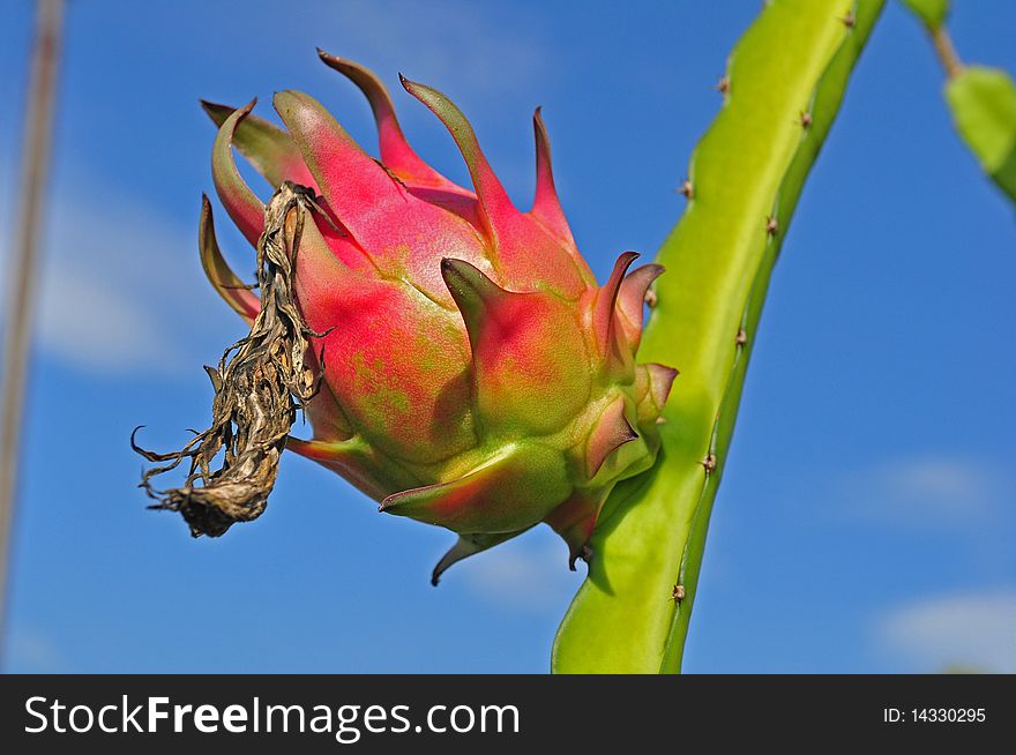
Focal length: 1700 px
Q1. Estimate the distance from the camera to the dragon fruit.
A1. 40.3cm

Q2. I want to know how far the surface at (473, 466) is from the camera.
A2. 41.3cm

Q3. Camera-to-surface at (269, 215) range?
A3. 40.9cm

